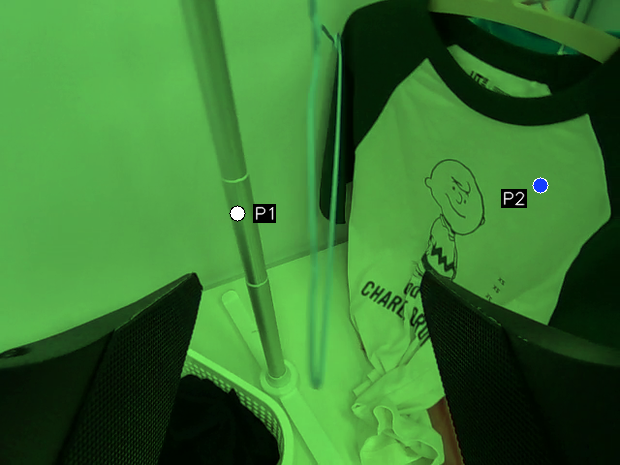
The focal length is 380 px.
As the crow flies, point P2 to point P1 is eleven inches.
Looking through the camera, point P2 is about fourteen inches away.
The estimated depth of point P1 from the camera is twelve inches.
